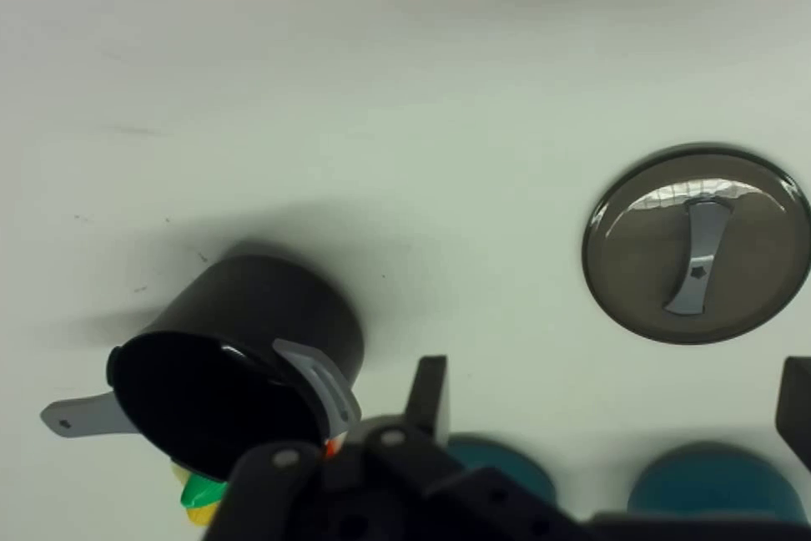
Input: In this image, is the lid at x=701, y=224 narrower than 0.059 meters?
[A] No
[B] Yes
Output: [A]
